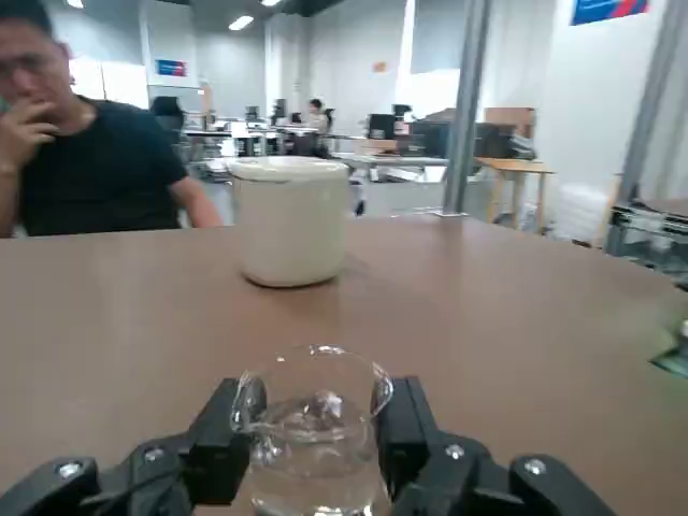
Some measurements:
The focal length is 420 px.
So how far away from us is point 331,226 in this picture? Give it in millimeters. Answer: 478mm or so.
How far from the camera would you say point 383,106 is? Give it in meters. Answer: I'd estimate 5.74m.
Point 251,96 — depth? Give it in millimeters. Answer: 6169mm or so.
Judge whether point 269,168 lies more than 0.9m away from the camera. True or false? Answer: False
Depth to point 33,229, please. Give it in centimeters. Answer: I'd estimate 103cm.
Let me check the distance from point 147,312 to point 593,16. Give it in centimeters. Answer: Estimated: 413cm.
